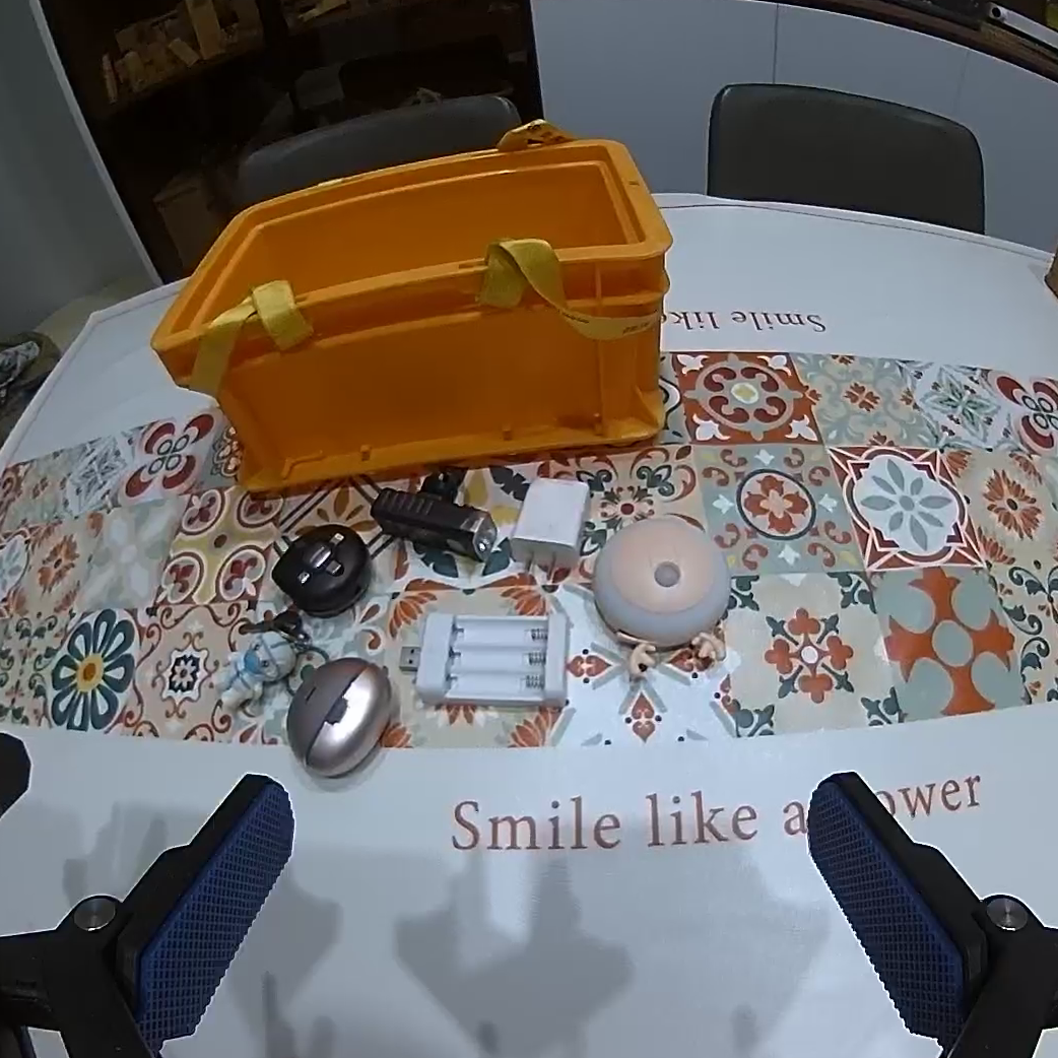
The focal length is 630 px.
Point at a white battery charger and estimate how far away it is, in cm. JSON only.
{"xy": [496, 658], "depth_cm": 32.4}
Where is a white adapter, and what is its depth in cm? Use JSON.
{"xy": [551, 524], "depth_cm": 34.3}
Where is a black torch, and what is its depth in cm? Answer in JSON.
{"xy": [435, 519], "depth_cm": 34.6}
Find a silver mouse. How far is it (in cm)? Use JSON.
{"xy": [340, 714], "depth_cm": 29.1}
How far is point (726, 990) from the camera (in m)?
0.24
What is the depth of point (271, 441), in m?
0.38
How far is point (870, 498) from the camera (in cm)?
36.1
